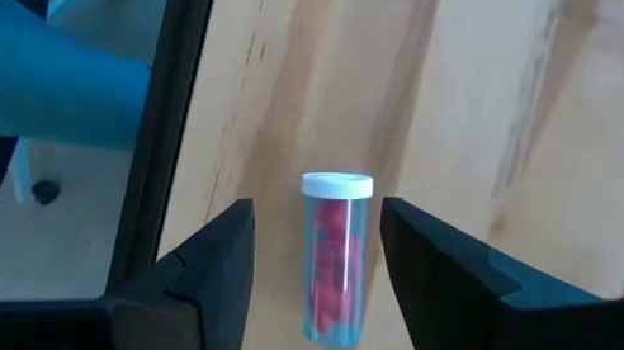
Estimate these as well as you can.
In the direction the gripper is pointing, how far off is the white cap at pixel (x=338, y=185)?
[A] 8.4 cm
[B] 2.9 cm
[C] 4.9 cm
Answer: B
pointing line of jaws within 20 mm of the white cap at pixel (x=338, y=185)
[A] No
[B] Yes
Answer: B
